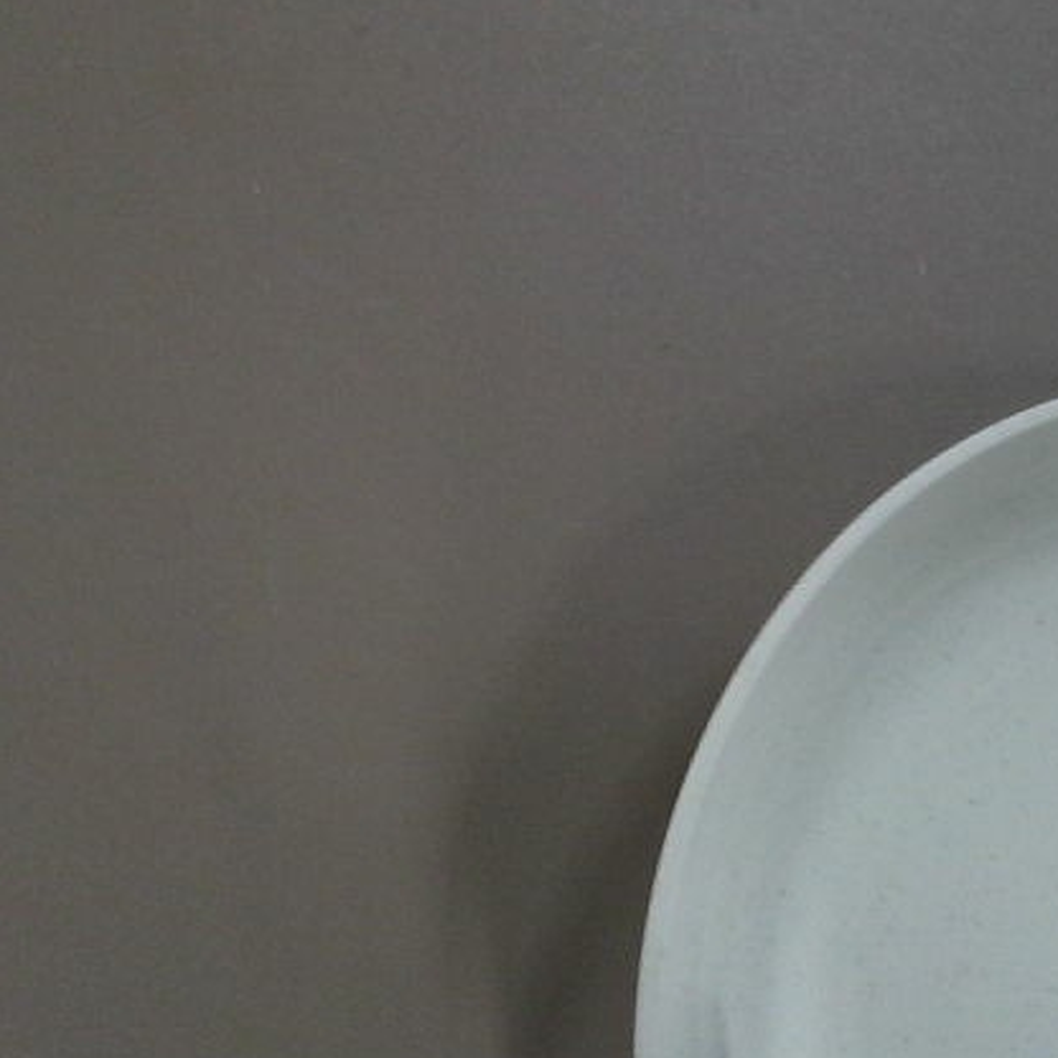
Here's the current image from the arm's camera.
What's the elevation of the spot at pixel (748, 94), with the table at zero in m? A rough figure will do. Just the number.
0.00
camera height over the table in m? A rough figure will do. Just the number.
0.18
